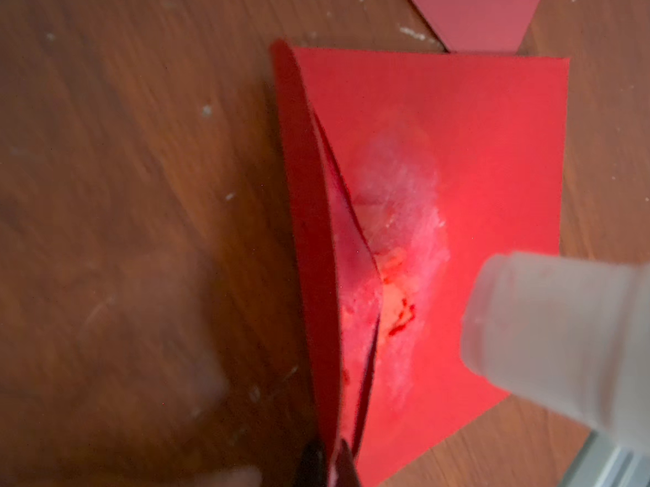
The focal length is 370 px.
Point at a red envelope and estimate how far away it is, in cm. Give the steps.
Position in the image: (422, 141)
Endpoints: (396, 470), (420, 54)
Size in the image = √((420 - 396)² + (470 - 54)²) = 417 px
Physical size ≈ 10.9 cm
Distance = focal length × physical size / size in the image = 370 × 10.9 / 417 = 9.7 cm
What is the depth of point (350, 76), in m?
0.090
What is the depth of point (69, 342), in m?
0.069
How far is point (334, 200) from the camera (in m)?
0.089
